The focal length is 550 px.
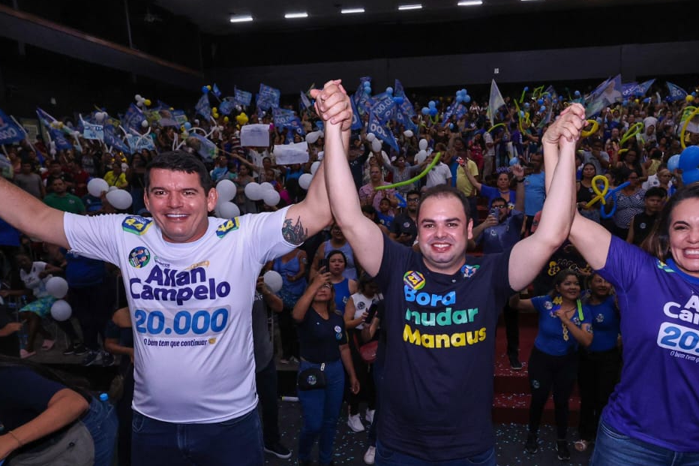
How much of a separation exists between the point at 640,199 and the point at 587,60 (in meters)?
16.9

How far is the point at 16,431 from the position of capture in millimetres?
2293

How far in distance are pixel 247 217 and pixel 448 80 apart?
70.6 ft

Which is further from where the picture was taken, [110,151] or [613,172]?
[110,151]

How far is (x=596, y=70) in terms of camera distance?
2097 centimetres

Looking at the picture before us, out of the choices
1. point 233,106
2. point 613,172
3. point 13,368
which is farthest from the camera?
point 233,106

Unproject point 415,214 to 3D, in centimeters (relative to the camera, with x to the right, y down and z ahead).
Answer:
(80, -20, 651)

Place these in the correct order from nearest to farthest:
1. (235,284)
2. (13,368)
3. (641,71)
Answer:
(235,284) < (13,368) < (641,71)

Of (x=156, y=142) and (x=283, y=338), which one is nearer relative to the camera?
(x=283, y=338)

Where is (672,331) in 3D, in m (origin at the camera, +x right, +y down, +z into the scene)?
(1.06, 0.32, 1.68)

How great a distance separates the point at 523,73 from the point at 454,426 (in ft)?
72.6

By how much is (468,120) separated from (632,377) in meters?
14.9

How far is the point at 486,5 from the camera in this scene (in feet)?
66.0

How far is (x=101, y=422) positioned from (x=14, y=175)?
312 inches

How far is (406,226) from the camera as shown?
6.18 metres

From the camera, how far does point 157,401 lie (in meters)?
2.04

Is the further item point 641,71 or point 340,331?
point 641,71

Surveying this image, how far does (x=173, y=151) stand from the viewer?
2.07 metres

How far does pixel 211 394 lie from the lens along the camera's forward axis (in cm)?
201

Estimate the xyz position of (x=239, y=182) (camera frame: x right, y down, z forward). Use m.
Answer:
(-1.71, -0.75, 9.07)

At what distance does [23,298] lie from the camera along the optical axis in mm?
7830

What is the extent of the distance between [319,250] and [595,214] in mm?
3710

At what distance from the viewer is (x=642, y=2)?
20.3 metres
